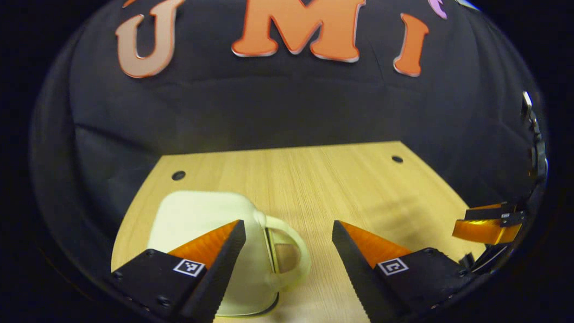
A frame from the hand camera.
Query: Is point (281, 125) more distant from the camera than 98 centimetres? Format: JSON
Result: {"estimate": false}
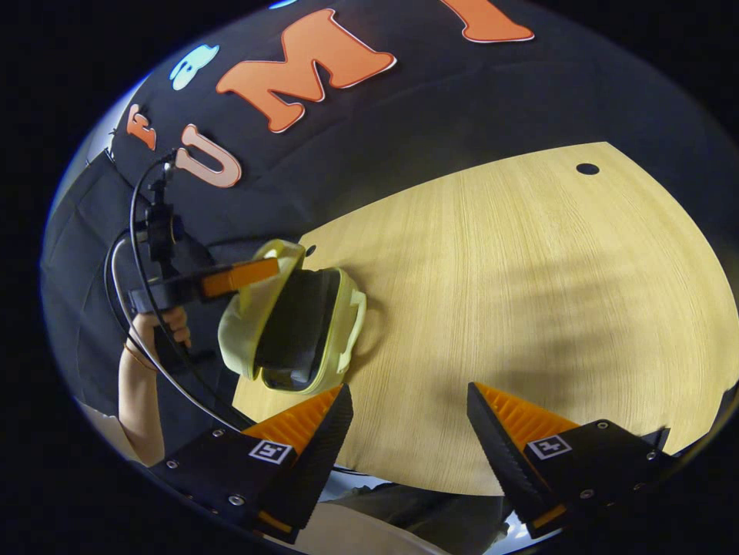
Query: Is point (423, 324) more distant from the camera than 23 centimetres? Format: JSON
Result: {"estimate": true}
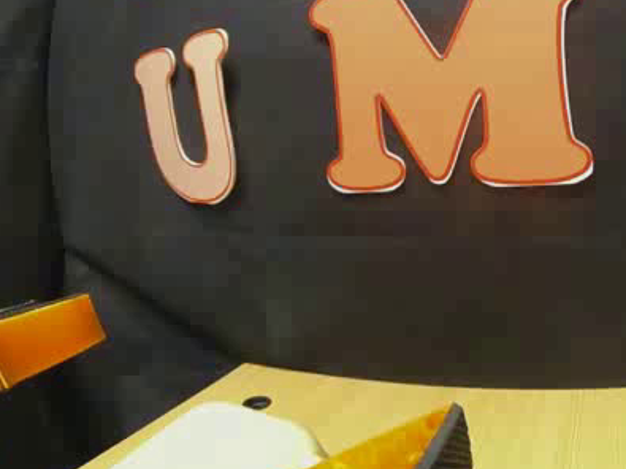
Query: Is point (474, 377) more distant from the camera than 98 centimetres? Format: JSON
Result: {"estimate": false}
